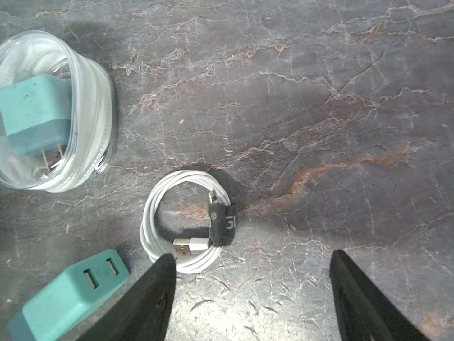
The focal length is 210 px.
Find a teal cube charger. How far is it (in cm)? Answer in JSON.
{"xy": [34, 103], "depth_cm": 14.5}
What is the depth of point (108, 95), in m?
0.164
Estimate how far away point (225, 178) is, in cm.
15.5
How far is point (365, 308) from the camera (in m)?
0.062
